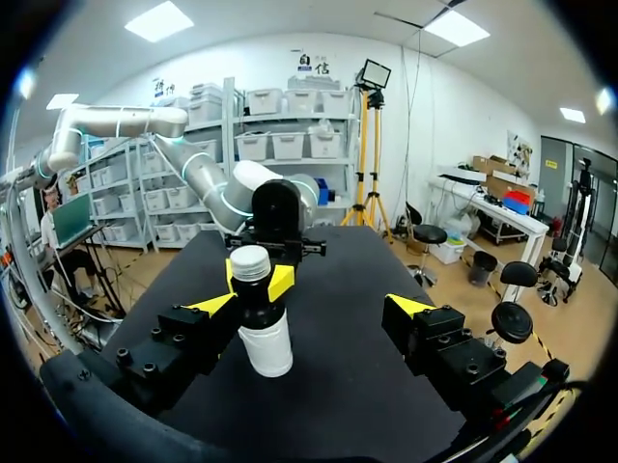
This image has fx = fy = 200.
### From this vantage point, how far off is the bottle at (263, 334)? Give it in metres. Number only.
0.19

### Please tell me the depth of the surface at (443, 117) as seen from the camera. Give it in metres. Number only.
2.00

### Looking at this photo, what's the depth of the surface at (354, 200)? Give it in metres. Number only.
2.07

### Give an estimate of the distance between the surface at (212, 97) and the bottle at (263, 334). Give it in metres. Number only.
2.04

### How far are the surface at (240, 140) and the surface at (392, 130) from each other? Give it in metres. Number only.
1.68

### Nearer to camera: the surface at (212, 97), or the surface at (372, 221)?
surface at (212, 97)

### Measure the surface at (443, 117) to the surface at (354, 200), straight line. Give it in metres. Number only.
1.76

